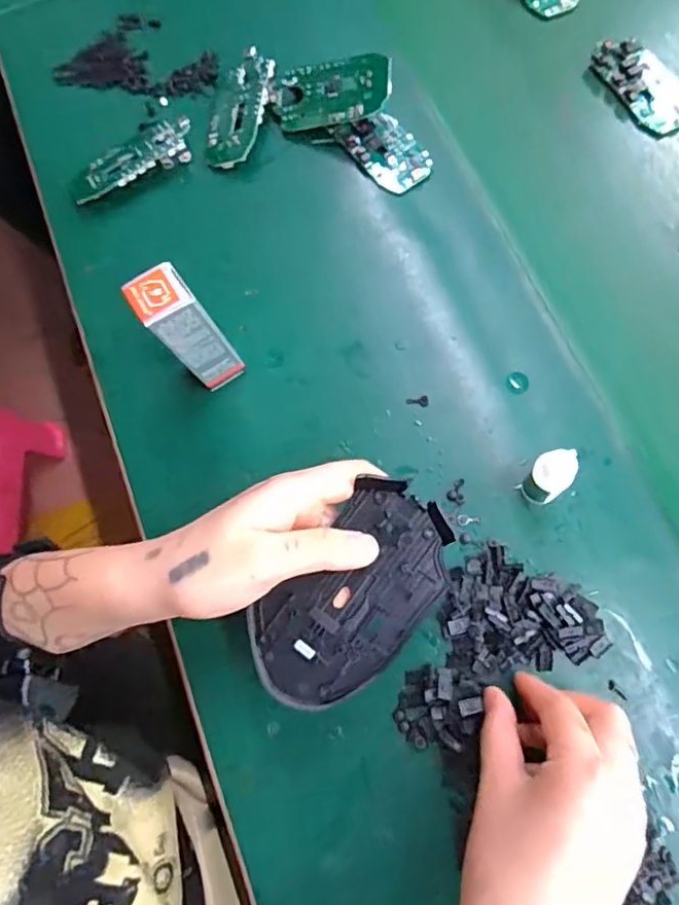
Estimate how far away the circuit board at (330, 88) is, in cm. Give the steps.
Edges: (270, 107), (392, 81)
Real size ≈ 9.1 cm
Size in the image = √((392 - 270)² + (107 - 81)²) = 125 px
Focal length ≈ 590 px
Distance from the camera = focal length · real size / size in the image = 590 · 9.1 / 125 = 43.0 cm
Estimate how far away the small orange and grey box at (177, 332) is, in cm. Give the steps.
Edges: (141, 274), (224, 386)
Real size ≈ 8.2 cm
Size in the image = √((224 - 141)² + (386 - 274)²) = 139 px
Distance from the camera = focal length · real size / size in the image = 590 · 8.2 / 139 = 34.8 cm
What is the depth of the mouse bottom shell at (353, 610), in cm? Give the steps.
Edges: (434, 503), (271, 695)
Real size ≈ 12.4 cm
Size in the image = √((434 - 271)² + (695 - 503)²) = 252 px
Distance from the camera = focal length · real size / size in the image = 590 · 12.4 / 252 = 29.0 cm
